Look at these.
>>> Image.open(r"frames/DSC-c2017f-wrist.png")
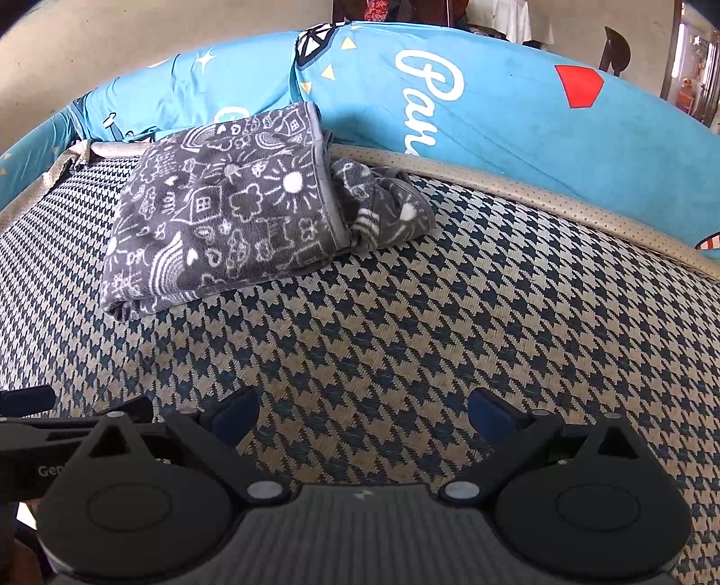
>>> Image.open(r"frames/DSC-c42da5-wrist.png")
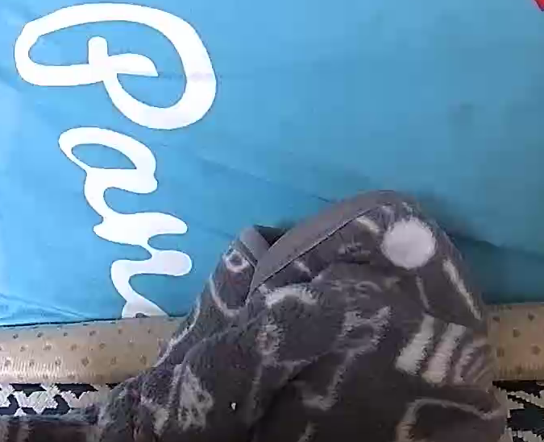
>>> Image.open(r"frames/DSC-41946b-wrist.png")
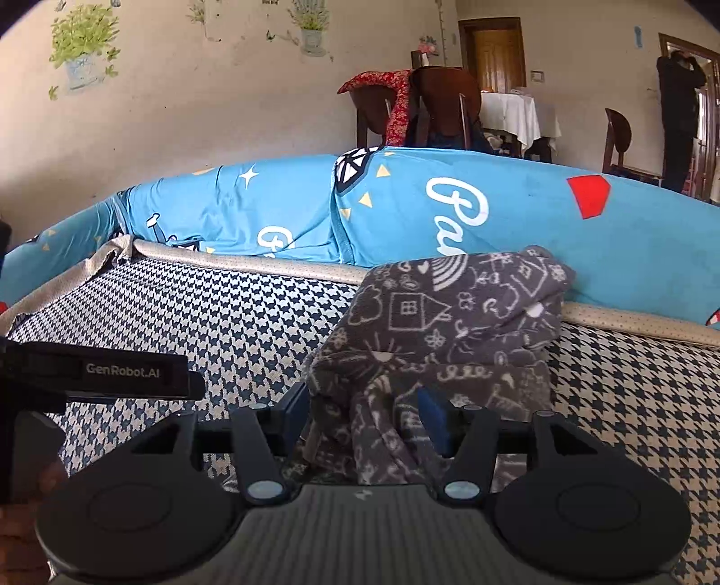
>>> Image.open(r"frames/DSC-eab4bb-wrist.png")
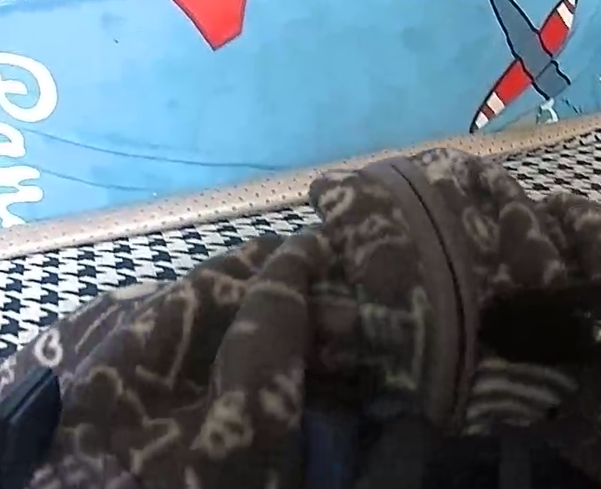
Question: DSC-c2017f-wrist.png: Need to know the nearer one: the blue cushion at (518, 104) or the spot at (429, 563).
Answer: spot at (429, 563)

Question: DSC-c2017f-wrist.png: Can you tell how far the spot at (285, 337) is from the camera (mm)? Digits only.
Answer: 241

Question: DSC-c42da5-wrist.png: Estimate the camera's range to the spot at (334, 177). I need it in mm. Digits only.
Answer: 217

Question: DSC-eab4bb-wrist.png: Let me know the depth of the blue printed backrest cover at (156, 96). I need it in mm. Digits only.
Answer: 442

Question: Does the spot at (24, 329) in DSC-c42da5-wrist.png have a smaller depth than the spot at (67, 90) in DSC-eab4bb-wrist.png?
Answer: yes

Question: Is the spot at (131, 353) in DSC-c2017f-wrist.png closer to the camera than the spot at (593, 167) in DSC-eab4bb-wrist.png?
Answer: yes

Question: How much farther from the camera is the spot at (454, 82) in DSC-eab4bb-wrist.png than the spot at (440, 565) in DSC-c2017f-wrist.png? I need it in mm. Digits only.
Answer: 489

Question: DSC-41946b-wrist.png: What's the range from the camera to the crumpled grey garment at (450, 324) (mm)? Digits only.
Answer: 257

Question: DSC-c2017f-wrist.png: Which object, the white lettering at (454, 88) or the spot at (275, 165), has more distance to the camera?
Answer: white lettering at (454, 88)

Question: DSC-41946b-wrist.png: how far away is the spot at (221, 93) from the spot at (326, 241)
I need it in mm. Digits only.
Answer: 1277

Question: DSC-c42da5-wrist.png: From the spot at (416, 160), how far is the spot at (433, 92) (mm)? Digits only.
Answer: 25

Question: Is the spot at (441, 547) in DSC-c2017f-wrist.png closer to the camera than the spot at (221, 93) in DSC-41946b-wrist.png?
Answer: yes

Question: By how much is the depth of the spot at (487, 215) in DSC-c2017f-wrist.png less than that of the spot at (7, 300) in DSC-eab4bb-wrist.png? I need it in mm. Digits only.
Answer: 52

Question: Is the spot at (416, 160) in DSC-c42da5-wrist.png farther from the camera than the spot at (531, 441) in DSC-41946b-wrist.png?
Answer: yes

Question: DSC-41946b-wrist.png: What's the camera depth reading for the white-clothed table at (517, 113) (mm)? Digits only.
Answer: 1411

